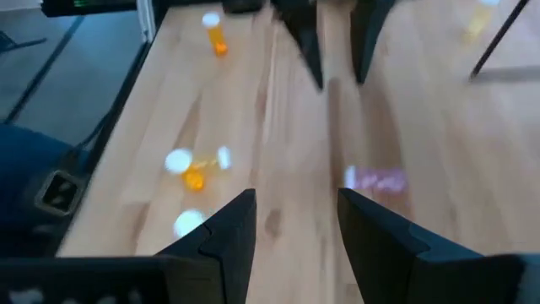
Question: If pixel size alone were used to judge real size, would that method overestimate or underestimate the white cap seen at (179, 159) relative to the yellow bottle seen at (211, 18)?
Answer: Overestimate.

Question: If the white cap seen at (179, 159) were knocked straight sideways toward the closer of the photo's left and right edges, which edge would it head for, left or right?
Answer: Left.

